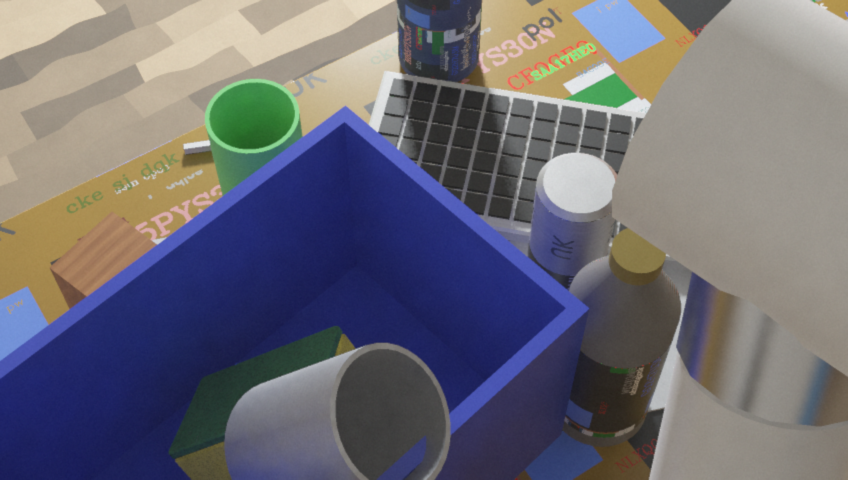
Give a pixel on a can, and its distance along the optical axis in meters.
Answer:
[571, 215], 0.770 meters

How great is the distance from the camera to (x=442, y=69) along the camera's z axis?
3.198ft

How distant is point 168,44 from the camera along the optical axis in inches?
73.59

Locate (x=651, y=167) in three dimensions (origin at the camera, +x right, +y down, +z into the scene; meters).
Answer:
(0.070, -0.022, 0.384)

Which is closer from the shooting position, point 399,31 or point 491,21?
point 399,31

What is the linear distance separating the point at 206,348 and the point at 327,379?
0.749 ft

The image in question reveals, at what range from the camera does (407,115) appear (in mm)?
962

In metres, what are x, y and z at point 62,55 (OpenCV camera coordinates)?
(-0.537, -0.274, 1.858)

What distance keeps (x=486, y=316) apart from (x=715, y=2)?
1.363 ft

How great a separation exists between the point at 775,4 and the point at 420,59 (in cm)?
60.0

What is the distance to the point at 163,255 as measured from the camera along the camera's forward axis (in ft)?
2.329

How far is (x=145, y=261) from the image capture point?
70.8 centimetres

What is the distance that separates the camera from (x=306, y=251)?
0.832 m

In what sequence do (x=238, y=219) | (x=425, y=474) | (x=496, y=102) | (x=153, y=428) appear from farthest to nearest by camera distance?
(x=496, y=102), (x=153, y=428), (x=238, y=219), (x=425, y=474)

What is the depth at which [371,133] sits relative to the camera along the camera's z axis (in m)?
0.757

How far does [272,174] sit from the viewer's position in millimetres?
740

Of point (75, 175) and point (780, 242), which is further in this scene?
point (75, 175)

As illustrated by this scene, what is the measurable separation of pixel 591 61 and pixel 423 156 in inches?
6.91
